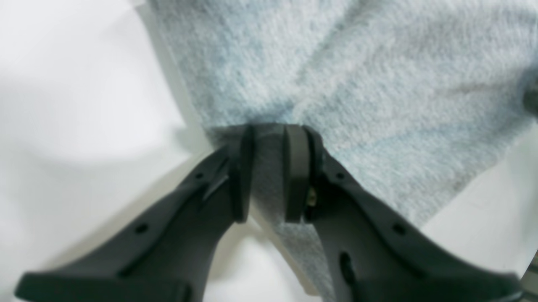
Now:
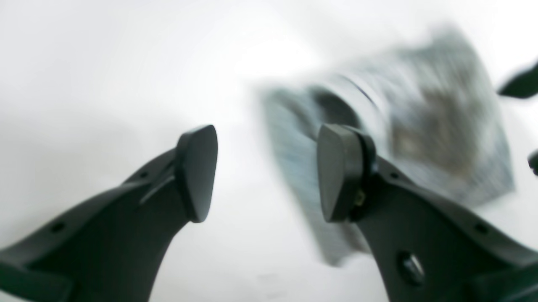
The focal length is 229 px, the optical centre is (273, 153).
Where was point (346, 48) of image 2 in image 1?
out of view
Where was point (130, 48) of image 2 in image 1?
out of view
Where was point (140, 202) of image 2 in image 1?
on the gripper
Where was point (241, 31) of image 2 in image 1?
out of view
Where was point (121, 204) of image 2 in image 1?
on the gripper
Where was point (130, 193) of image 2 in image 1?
on the gripper
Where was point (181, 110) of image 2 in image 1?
out of view
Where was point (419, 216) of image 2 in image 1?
on the gripper
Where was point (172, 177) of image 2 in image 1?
on the gripper
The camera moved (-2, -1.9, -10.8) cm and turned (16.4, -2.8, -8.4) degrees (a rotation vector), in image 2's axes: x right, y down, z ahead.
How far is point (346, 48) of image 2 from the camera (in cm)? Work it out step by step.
In image 1: out of view, so can't triangulate
Estimated depth ≈ 22.6 cm
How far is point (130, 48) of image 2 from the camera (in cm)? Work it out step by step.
In image 1: out of view, so can't triangulate
Estimated depth ≈ 19.1 cm
